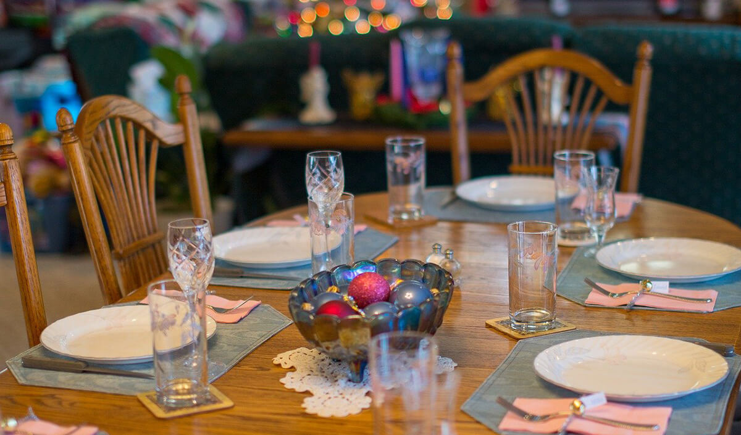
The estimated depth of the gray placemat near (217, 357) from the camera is 1.99 metres.
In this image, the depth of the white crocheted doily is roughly 1.89 metres.
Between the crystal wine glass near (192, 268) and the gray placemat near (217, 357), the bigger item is the gray placemat.
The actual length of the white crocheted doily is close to 0.24 metres.
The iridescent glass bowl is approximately 0.22 metres in width.
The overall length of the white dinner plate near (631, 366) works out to 0.28 metres.
